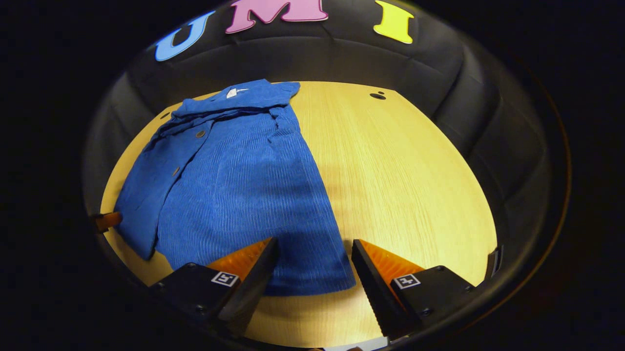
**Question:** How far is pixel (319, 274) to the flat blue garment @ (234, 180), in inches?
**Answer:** around 6.2 inches

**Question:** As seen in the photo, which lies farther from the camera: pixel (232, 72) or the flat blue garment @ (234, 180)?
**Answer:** pixel (232, 72)

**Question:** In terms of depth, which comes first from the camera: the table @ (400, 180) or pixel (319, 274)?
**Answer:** pixel (319, 274)

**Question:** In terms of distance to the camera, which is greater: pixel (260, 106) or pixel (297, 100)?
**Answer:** pixel (297, 100)

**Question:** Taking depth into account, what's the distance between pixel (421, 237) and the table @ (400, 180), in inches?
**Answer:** around 3.7 inches

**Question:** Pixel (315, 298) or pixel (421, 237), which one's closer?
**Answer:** pixel (315, 298)

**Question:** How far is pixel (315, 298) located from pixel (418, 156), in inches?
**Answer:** around 11.0 inches

